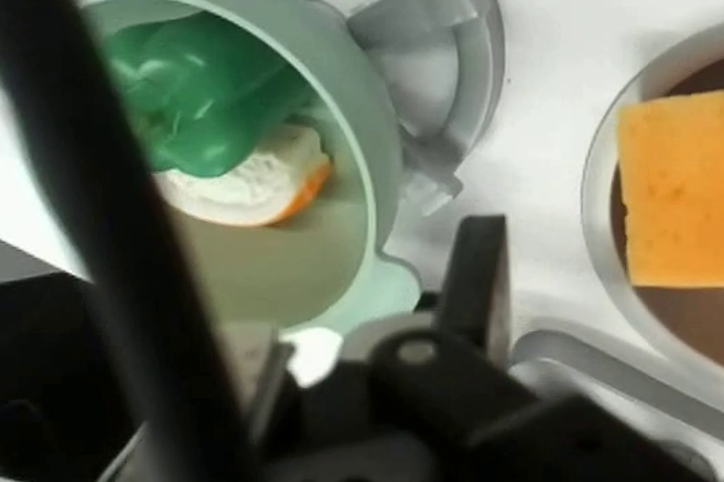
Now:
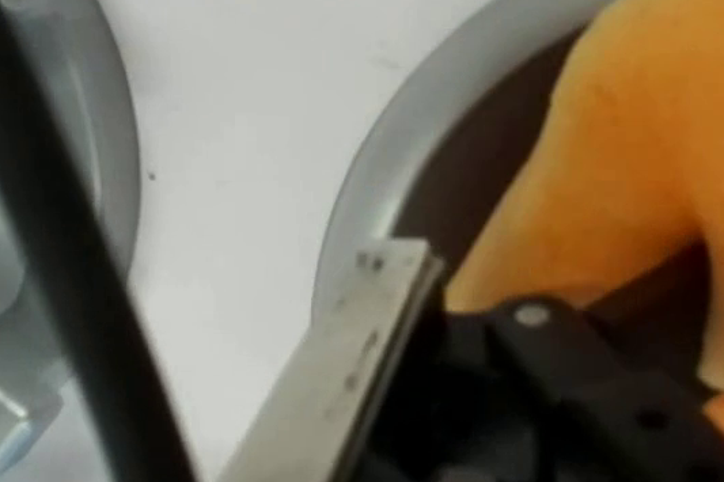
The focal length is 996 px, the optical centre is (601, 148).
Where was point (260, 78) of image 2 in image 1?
[575, 44]
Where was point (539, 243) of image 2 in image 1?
[720, 172]
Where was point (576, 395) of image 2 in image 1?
on the gripper
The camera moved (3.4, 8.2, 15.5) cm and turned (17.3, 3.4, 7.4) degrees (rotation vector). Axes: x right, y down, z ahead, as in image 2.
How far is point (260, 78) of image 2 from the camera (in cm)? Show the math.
In image 1: (575, 44)
Lens distortion: small
Without the rotation = (575, 44) rotated by (-17.3, -3.4, -7.4) degrees = (521, 355)
Disparity in y = 355 - 78 = 277 px
Pixels from centre = 355 - 148 = 207 px
Depth = (focal length * move down - pixels from centre * move ahead) / disparity = (996 * 8.2 - 207 * 15.5) / 277 = (8167.2 - 3208.5) / 277 = 4958.7 / 277 = 17.9 cm
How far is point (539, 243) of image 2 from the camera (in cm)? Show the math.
In image 1: (720, 172)
Lens distortion: small
Without the rotation = (720, 172) rotated by (-17.3, -3.4, -7.4) degrees = (687, 470)
Disparity in y = 470 - 243 = 227 px
Pixels from centre = 470 - 148 = 322 px
Depth = (focal length * move down - pixels from centre * move ahead) / disparity = (996 * 8.2 - 322 * 15.5) / 227 = (8167.2 - 4991) / 227 = 3176.2 / 227 = 14.0 cm
